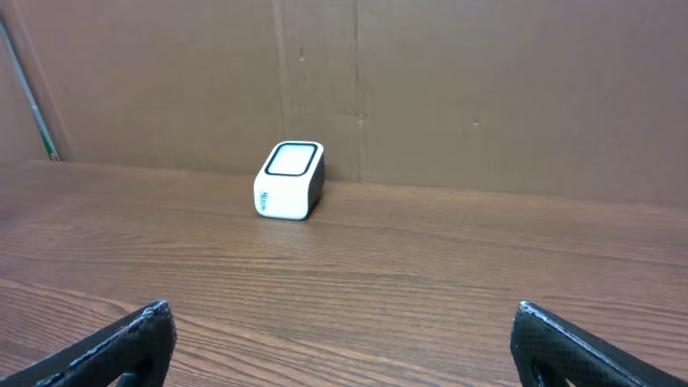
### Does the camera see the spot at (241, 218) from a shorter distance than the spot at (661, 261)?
nope

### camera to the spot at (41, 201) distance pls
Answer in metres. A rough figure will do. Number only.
0.65

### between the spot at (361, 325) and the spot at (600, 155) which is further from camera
spot at (600, 155)

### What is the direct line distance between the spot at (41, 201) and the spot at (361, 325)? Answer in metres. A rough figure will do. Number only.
0.67

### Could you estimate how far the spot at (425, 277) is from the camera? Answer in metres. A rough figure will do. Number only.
0.40

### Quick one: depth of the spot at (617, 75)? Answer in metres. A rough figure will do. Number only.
0.49

